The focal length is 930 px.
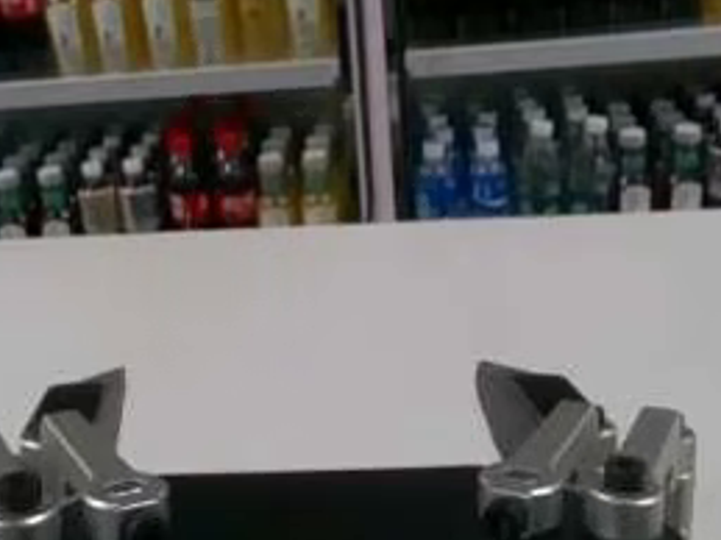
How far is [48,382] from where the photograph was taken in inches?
17.58

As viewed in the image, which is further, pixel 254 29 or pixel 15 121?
pixel 15 121

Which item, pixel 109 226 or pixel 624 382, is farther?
pixel 109 226

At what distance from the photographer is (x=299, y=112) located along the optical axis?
160.0 cm

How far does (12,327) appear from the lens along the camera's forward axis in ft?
1.636

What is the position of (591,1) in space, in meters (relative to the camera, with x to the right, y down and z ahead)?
(0.330, -0.385, 1.327)

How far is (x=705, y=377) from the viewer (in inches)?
16.29

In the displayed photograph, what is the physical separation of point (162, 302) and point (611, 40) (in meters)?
0.968

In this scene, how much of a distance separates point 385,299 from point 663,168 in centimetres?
102.4

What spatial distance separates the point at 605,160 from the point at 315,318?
99.6 centimetres

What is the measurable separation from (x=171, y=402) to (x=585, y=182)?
109.0 centimetres

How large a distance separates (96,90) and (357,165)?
414mm

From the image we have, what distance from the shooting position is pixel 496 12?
133.8cm

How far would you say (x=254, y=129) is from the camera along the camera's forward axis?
59.19 inches

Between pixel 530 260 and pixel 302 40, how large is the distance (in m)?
0.893

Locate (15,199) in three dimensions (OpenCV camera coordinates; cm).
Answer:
(-55.3, -11.4, 145.5)

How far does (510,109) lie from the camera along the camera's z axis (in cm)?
153.3

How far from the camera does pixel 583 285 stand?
0.496m

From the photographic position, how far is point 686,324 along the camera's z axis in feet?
1.493

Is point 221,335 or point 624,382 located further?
point 221,335

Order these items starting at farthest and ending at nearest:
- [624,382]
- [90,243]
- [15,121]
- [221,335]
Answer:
[15,121] → [90,243] → [221,335] → [624,382]

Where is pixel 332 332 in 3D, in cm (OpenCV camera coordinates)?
(-1.5, 3.2, 47.1)

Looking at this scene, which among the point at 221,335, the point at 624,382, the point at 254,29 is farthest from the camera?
the point at 254,29
